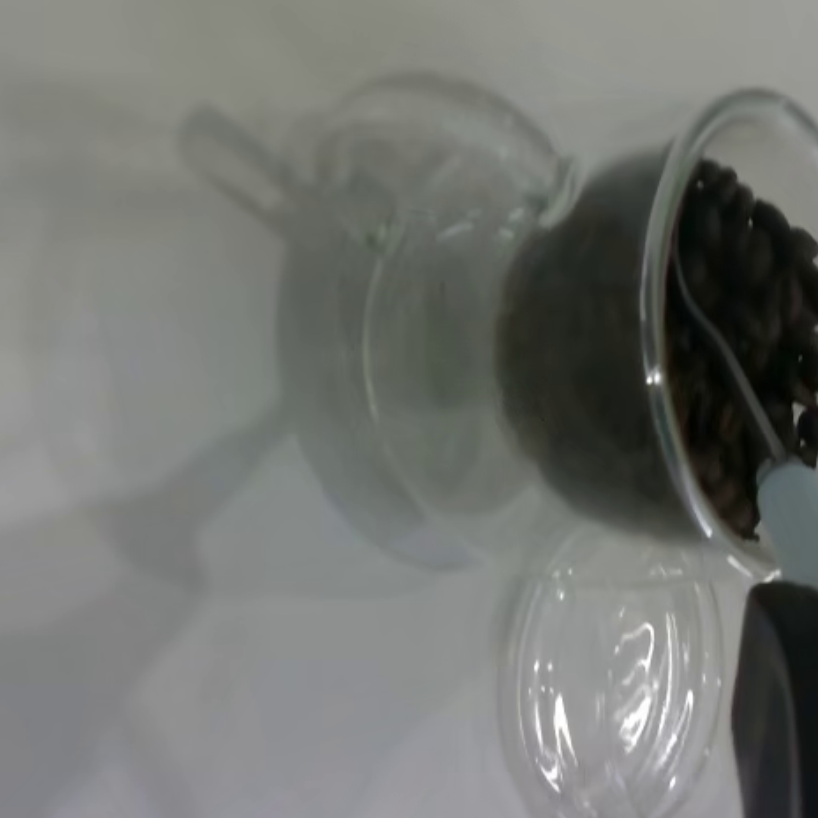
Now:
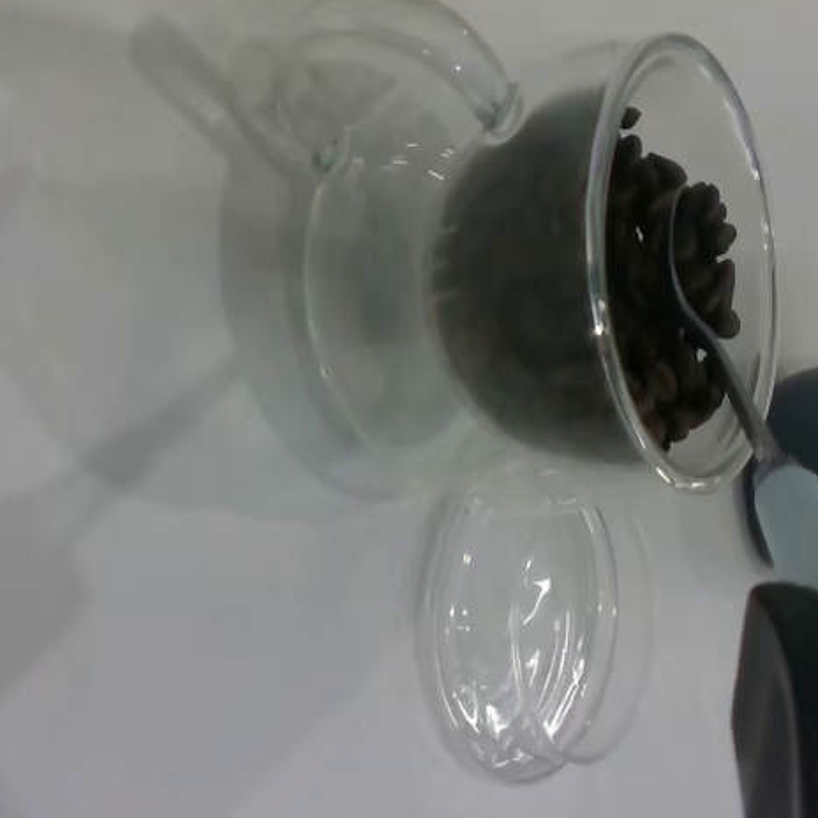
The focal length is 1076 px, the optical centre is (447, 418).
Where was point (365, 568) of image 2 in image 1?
[433, 639]
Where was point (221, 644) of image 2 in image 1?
[279, 723]
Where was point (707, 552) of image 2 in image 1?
out of view
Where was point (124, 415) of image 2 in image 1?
[175, 499]
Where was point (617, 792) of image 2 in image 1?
out of view
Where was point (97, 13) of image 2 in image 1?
[145, 108]
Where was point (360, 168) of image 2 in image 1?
[422, 235]
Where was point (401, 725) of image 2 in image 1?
[475, 800]
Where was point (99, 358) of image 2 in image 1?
[149, 445]
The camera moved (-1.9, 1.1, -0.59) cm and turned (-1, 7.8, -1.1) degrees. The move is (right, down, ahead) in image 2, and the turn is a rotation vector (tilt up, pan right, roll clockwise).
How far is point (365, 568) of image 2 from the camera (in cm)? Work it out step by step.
Match in image 1: (433, 639)
Lens distortion: small
Without the rotation = (433, 639) rotated by (1, -7.8, 1.1) degrees = (282, 620)
Parallax in x = 282 - 365 = -83 px
Pixels from centre = 282 - 447 = -165 px
Depth = (focal length * move right - pixels from centre * move ahead) / parallax = (1076 * (-1.9) - (-165) * (-0.59)) / (-83) = (-2044.4 - 97.35) / (-83) = -2141.75 / (-83) = 25.8 cm
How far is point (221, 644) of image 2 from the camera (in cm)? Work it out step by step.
Match in image 1: (279, 723)
Lens distortion: small
Without the rotation = (279, 723) rotated by (1, -7.8, 1.1) degrees = (120, 707)
Parallax in x = 120 - 221 = -101 px
Pixels from centre = 120 - 447 = -327 px
Depth = (focal length * move right - pixels from centre * move ahead) / parallax = (1076 * (-1.9) - (-327) * (-0.59)) / (-101) = (-2044.4 - 192.93) / (-101) = -2237.33 / (-101) = 22.2 cm
